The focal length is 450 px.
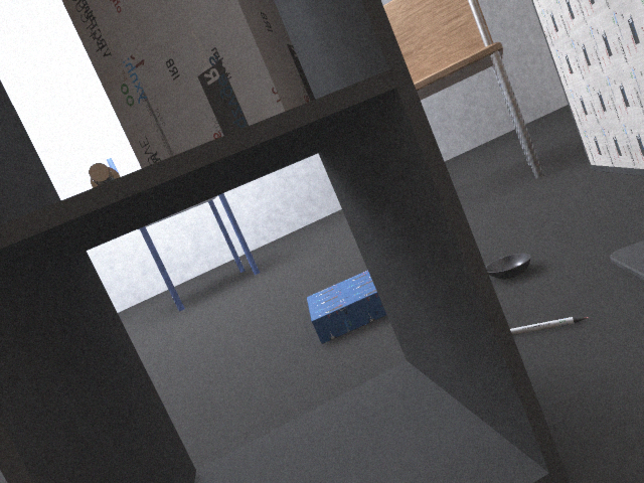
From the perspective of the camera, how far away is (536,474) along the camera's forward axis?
1.048ft

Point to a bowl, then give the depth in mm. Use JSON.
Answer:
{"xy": [508, 264], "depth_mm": 773}

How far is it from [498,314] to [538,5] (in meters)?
0.660

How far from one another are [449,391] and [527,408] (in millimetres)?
154

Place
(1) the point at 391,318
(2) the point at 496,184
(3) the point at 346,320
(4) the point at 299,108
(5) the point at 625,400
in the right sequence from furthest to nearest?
(2) the point at 496,184 → (3) the point at 346,320 → (1) the point at 391,318 → (5) the point at 625,400 → (4) the point at 299,108

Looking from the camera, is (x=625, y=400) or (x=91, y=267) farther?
(x=91, y=267)

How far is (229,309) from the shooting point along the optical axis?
1536mm

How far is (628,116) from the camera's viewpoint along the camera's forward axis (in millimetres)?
596

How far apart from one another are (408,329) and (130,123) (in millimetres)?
351

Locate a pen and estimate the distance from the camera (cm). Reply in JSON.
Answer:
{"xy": [546, 325], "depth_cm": 52.8}

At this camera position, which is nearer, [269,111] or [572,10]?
[269,111]

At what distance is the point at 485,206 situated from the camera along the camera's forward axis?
1.395 m

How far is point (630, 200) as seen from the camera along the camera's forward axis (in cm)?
86.0

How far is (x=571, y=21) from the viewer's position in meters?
0.649

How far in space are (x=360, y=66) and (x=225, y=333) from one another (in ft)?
3.304

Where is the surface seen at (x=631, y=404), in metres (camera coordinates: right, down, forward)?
(0.251, 0.132, 0.363)

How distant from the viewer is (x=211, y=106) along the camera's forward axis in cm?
34.2

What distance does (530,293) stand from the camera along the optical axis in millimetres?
646

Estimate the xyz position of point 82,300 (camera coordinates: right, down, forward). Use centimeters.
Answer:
(-22.9, 5.6, 42.7)
